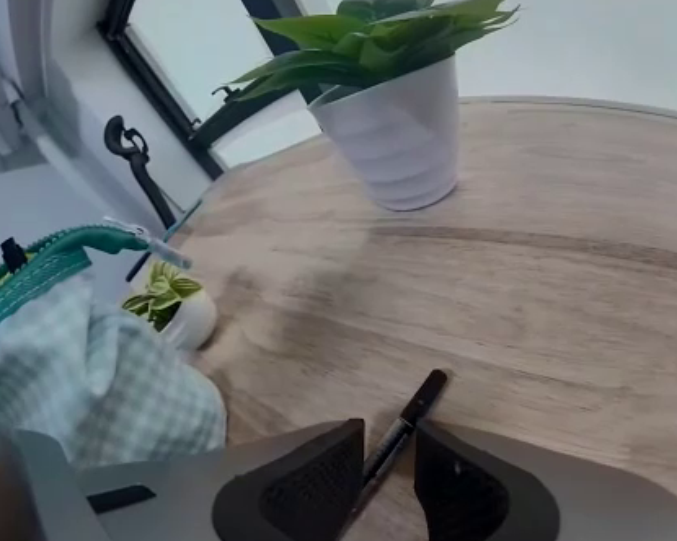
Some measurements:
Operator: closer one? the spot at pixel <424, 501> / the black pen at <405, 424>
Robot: the spot at pixel <424, 501>
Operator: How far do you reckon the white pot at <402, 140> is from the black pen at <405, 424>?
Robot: 16.1cm
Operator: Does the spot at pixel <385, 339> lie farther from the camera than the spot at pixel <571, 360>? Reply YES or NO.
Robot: YES
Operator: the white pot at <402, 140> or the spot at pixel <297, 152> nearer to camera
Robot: the white pot at <402, 140>
